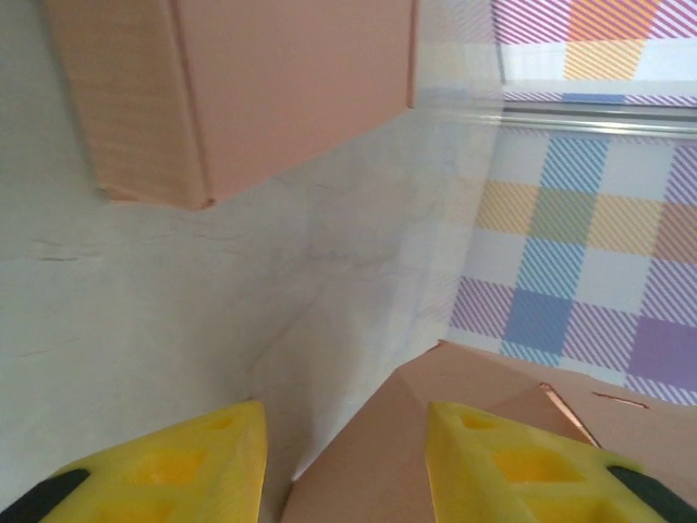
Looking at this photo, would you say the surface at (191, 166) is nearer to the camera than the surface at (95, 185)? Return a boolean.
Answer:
true
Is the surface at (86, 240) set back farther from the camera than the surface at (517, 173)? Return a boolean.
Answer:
false
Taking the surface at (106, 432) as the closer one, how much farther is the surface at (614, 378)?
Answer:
approx. 48.0 cm
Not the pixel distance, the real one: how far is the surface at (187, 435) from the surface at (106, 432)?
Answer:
approx. 9.4 cm
